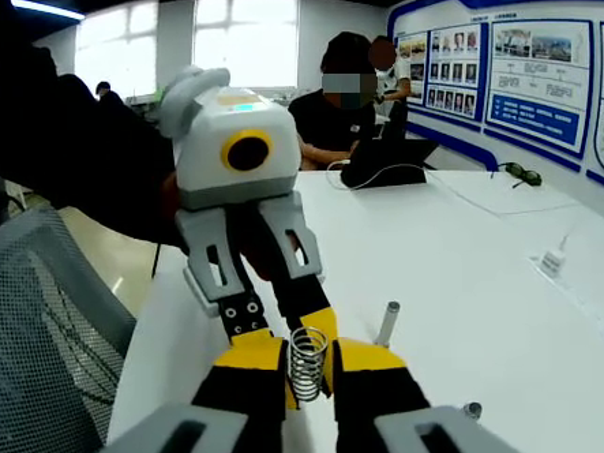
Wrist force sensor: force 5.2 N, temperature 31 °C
[request] how far is the spring at (307, 362) from the spot at (191, 26) in real life
Give it in m.
[reply] 4.87 metres
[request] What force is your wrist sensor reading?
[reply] 5.2 N
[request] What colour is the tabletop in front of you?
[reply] The tabletop is white.
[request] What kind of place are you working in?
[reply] An indoor office or lab-like room.
[request] Give me the depth of the spot at (490, 199). Give it in m.
[reply] 0.61 metres
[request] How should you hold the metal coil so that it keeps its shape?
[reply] Gently, without crushing or stretching it.
